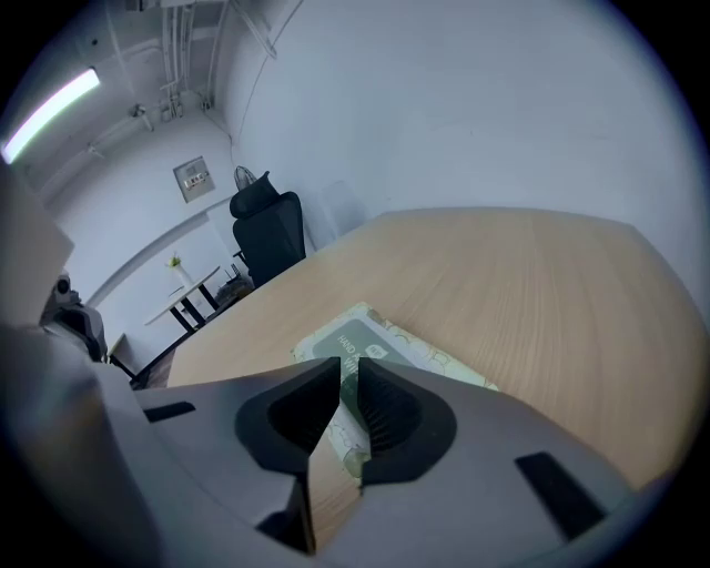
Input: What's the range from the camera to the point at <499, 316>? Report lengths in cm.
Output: About 16.8 centimeters.
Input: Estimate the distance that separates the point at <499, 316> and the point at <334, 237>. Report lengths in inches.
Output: Somewhere around 50.7 inches.
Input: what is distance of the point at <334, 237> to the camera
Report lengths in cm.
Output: 135.3 centimeters or so.
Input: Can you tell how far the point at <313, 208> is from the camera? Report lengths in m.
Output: I'd estimate 1.324 meters.
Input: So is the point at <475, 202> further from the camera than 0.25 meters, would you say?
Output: yep
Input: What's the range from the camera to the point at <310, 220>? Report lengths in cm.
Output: About 147.6 centimeters from the camera.
